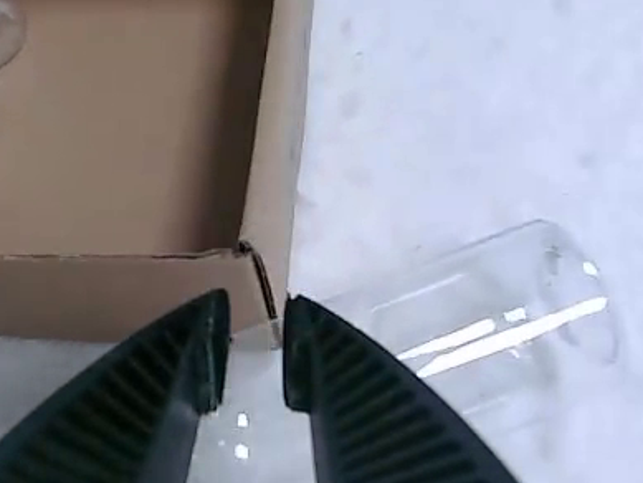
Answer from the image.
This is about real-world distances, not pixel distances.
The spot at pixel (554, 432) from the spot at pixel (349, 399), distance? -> 9.9 cm
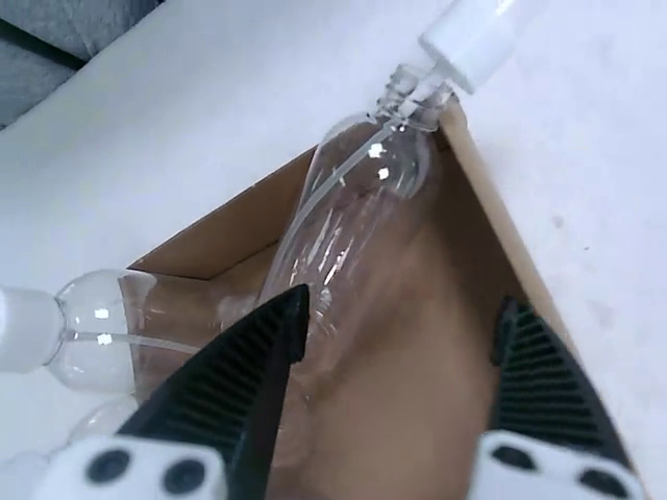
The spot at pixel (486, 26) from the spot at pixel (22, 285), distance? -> 34.1 cm
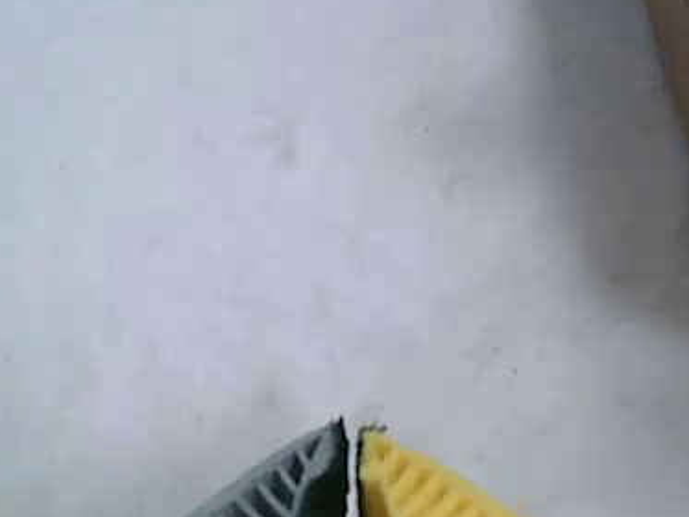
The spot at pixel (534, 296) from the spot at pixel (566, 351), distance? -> 1.7 cm
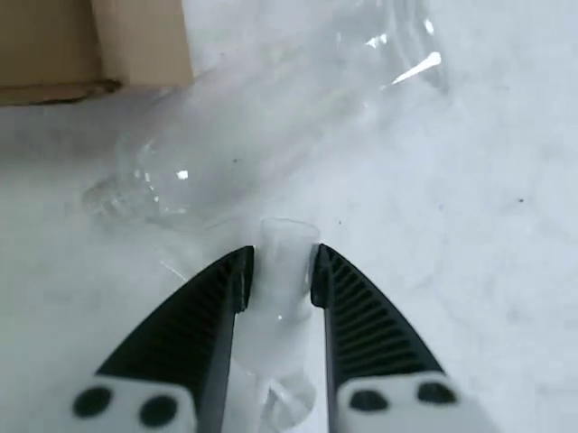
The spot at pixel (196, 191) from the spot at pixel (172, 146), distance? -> 1.8 cm
